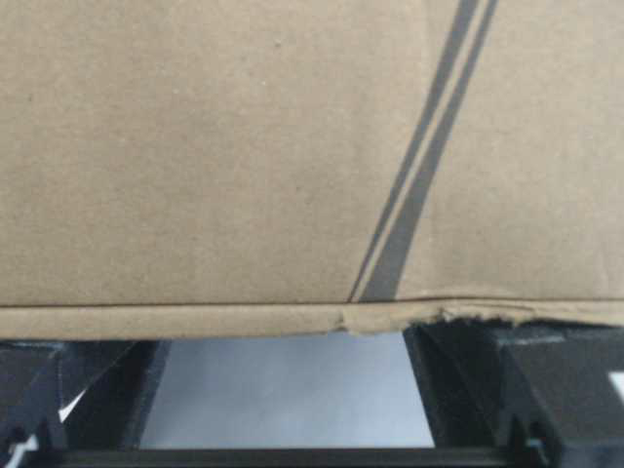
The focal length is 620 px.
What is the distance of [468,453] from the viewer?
0.083 meters

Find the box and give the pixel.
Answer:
(243, 146)
